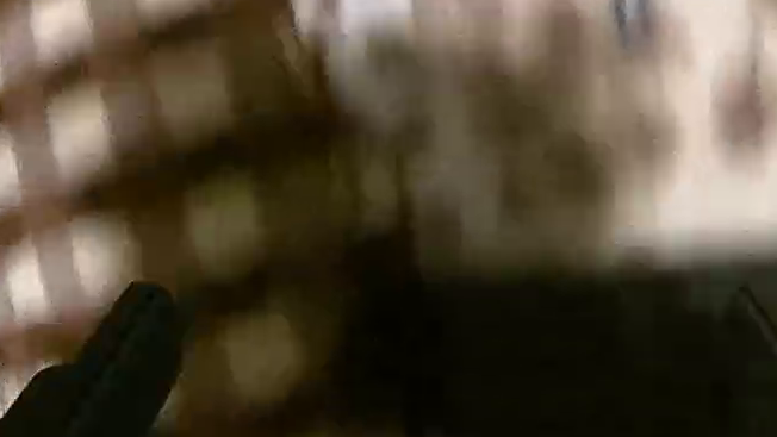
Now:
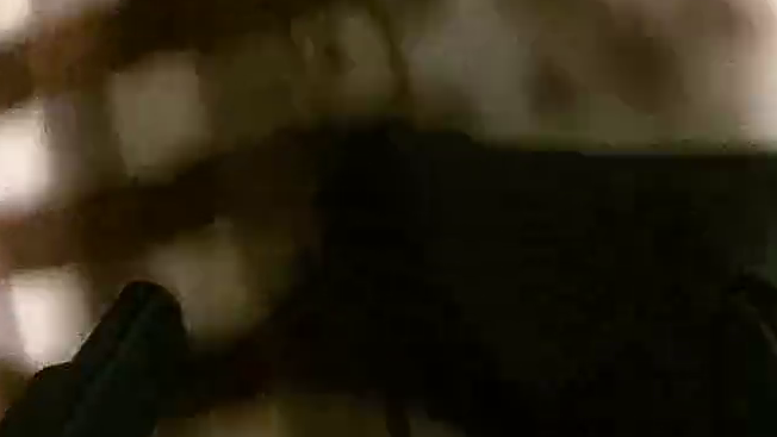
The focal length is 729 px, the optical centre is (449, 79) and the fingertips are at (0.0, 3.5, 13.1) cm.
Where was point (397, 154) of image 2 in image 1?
[399, 252]
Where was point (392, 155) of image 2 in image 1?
[396, 254]
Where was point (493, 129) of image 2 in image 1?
[470, 236]
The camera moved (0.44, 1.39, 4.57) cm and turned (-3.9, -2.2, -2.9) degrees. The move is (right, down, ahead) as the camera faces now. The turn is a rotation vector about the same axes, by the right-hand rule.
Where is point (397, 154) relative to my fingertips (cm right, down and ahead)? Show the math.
In image 1: (399, 252)
Lens distortion: too large to triangulate
Estimated depth ≈ 13.9 cm
Right of the camera = (x - centre x) · depth / focal length = (397 - 449) · 13.9 / 729 = -1.0 cm
Down from the camera = (y - centre y) · depth / focal length = (154 - 79) · 13.9 / 729 = 1.4 cm
Offset = (right, down, depth) - fingertips = (-1.0, 1.4, 13.9) - (0.0, 3.5, 13.1) = (-1.0, -2.1, 0.8) cm
Would closing now pinch that exact spot? maybe
